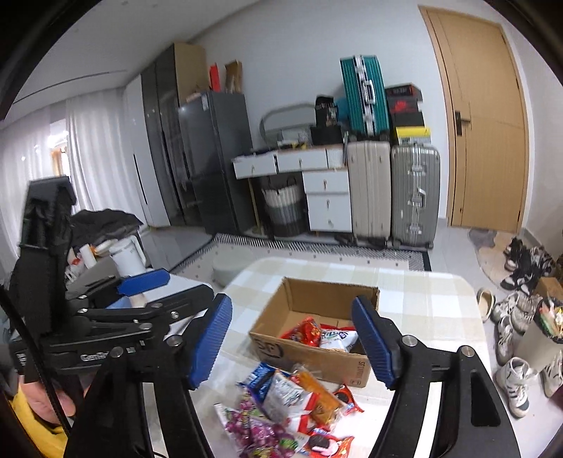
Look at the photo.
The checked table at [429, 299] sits 49 centimetres from the camera.
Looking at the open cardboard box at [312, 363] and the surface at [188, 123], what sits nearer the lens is the open cardboard box at [312, 363].
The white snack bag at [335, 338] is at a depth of 37 centimetres.
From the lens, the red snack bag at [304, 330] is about 41 centimetres away.
